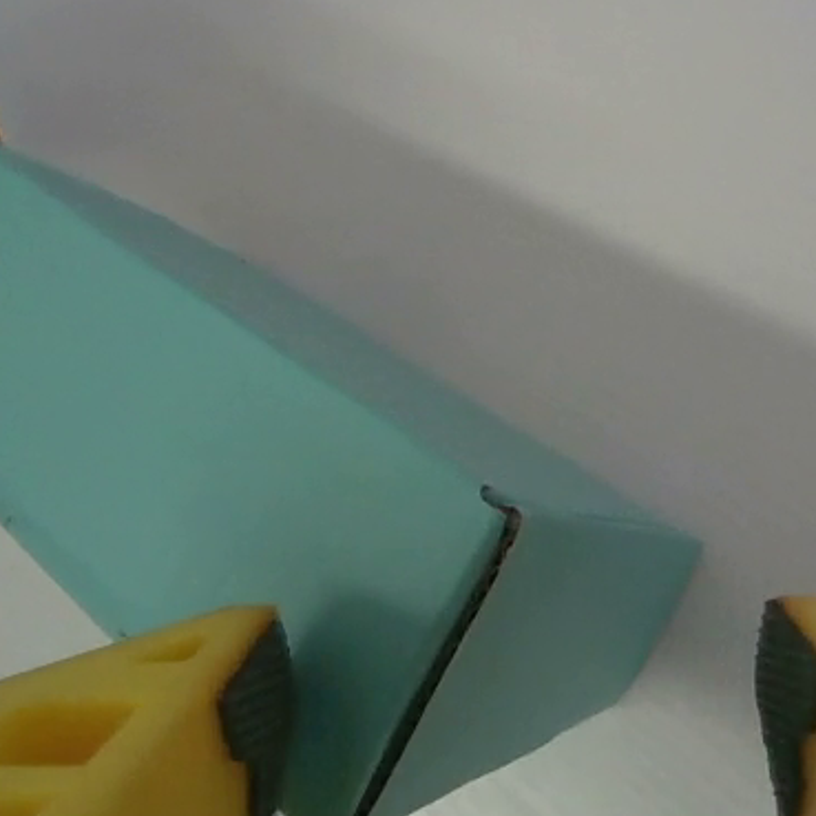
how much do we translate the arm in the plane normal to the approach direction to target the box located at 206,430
left: 40 mm, up: 14 mm

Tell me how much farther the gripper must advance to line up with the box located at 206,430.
21 mm

